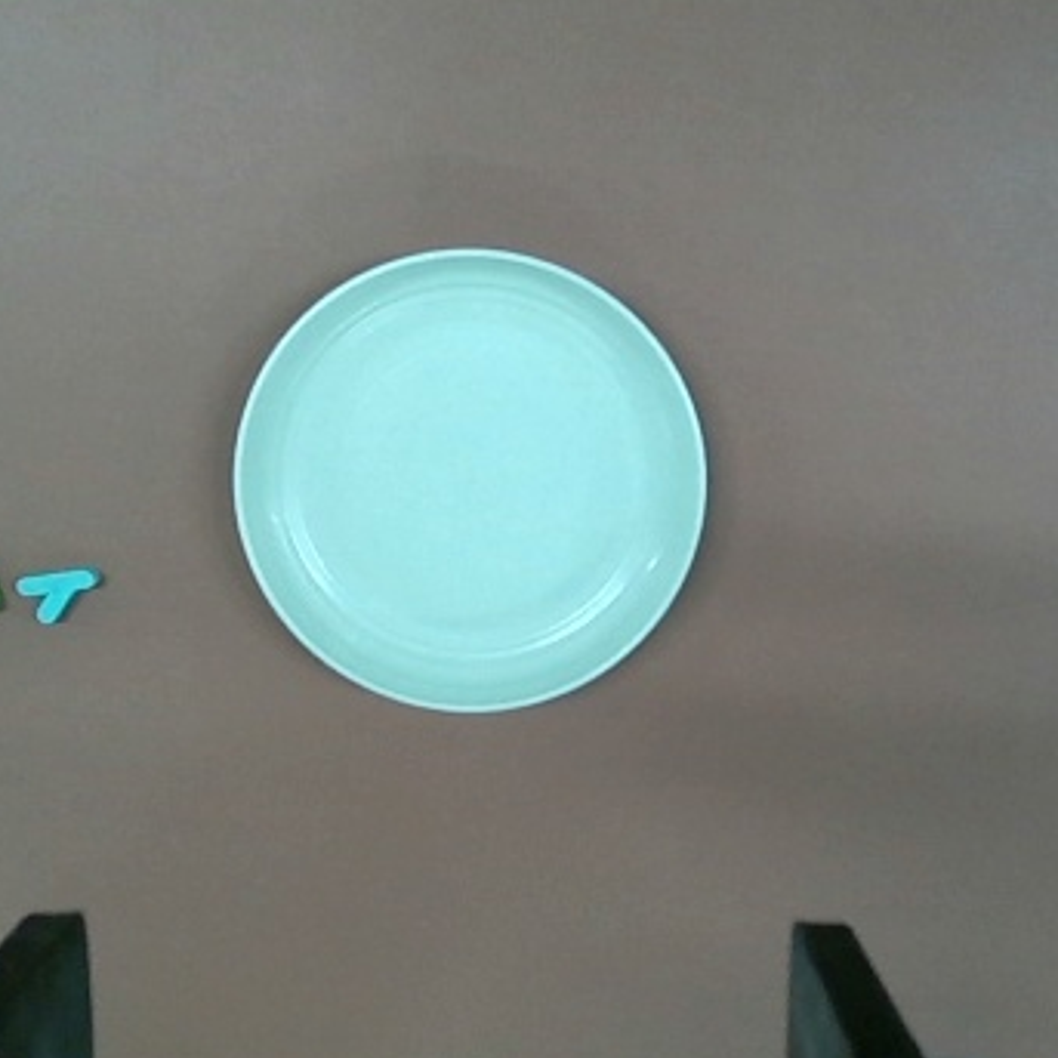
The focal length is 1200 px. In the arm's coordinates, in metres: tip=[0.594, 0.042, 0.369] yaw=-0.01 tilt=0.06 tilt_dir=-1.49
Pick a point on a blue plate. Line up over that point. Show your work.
Blue plate: at (470, 454)
Going straight down, the gripper lands at: (490, 503)
Offset right in the image ~ -0.009 m
Offset up in the image ~ 0.021 m
Image right, in the arm's axes = (cos(yaw), sin(yaw)) = (cos(-0.01), sin(-0.01)) = (1.000, -0.010)
Image up, in the arm's axes = (-sin(yaw), cos(yaw)) = (0.010, 1.000)
Move = offset right * image right + offset up * image up = -0.009 * (1.000, -0.010) + 0.021 * (0.010, 1.000) = (-0.009, 0.021) m
New position = tip + move = (0.594, 0.042) + (-0.009, 0.021) = (0.585, 0.063) m
Length of the move = sqrt((-0.009)**2 + 0.021**2) = 0.023 m
Lined up to begin with (within 0.02 m)? 0.023 >= 0.02, so no
